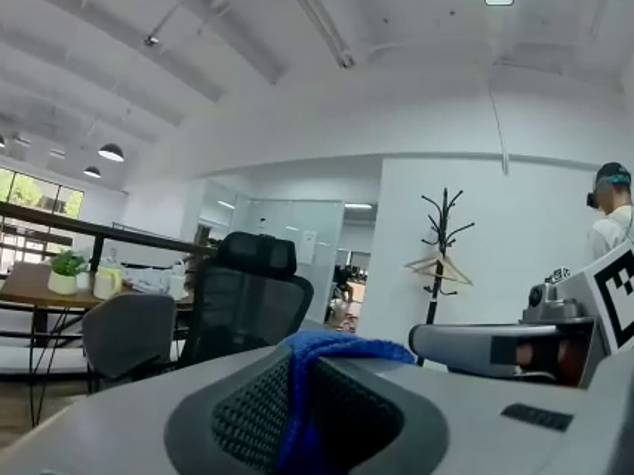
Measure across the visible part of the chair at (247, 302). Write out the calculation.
True span: about 49.4 cm
Endpoints: (194, 293), (305, 313)
Span in pixels = sqrt((305 - 194)^2 + (313 - 293)^2) = 113 px
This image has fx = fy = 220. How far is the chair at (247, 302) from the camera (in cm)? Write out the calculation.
Depth = focal length * true span / span in pixels = 220 * 49.4 / 113 = 96.2 cm
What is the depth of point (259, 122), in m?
2.93
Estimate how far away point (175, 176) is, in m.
4.07
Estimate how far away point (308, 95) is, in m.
2.54
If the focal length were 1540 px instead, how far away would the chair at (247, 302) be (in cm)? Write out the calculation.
Depth = focal length * true span / span in pixels = 1540 * 49.4 / 113 = 673.2 cm
